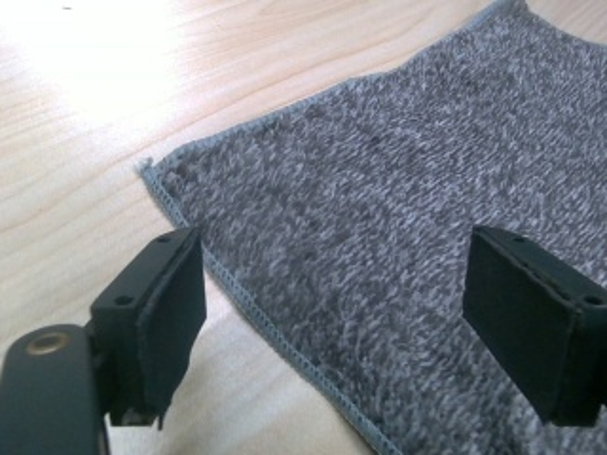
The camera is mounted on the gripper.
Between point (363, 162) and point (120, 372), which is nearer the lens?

Point (120, 372)

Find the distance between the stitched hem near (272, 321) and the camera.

13.7 cm

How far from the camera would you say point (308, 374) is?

12.9 cm

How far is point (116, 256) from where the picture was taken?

13.8 cm

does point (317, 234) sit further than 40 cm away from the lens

No

